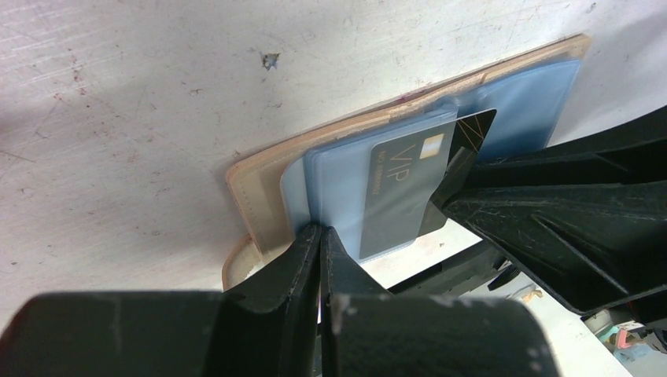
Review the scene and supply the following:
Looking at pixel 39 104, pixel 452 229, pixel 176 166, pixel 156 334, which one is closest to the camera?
pixel 156 334

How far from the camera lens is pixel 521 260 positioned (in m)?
0.157

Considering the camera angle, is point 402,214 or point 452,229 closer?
point 402,214

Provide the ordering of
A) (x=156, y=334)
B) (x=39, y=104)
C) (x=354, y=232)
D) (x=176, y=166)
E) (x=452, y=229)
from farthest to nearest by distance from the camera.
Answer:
(x=452, y=229), (x=354, y=232), (x=176, y=166), (x=39, y=104), (x=156, y=334)

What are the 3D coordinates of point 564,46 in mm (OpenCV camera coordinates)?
(95, -60, 137)

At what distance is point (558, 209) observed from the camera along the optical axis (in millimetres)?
135

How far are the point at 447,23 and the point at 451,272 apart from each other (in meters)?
0.281

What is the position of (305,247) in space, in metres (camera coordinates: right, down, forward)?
(-0.009, 0.018, 0.113)

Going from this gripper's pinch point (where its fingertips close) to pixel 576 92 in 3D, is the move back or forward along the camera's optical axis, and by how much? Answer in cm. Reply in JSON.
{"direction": "forward", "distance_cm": 2.9}

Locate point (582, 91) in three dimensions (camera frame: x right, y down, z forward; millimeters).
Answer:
(135, -55, 181)

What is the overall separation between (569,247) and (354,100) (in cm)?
11.3

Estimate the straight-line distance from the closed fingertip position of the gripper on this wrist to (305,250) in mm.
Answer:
40

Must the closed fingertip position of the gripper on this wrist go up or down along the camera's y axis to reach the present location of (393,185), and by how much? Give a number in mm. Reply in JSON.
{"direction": "up", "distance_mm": 20}

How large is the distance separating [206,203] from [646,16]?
210mm

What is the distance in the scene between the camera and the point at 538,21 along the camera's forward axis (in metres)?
0.124

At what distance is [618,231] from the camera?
13.1cm

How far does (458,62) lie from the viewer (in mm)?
121

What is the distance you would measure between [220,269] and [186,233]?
3.3 cm

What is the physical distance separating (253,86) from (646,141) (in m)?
0.157

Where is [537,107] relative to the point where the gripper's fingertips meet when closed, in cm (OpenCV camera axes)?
(9.7, -5.5, 0.2)

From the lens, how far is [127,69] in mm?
74

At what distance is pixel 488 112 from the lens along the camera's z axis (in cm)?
13.4

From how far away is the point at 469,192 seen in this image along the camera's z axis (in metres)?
0.156

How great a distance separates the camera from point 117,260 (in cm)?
11.5

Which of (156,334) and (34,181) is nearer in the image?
(156,334)

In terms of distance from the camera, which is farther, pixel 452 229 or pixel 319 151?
pixel 452 229

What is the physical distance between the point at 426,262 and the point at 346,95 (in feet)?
0.661
